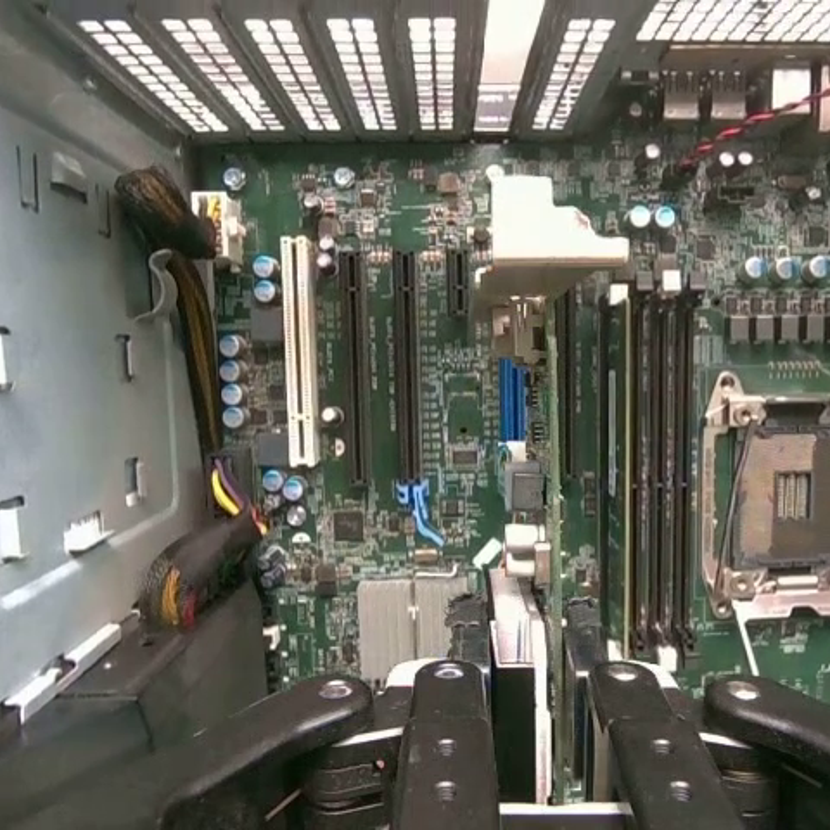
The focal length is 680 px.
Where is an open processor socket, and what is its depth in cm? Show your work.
Pixel: (791, 493)
Edges: (791, 396), (791, 609)
Size in pixels = 609 - 396 = 213 px
Actual size ≈ 8.7 cm
Distance = focal length · actual size / size in pixels = 680 · 8.7 / 213 = 27.8 cm
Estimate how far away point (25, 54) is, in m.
0.16
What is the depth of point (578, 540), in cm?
27.9
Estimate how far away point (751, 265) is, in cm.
26.6
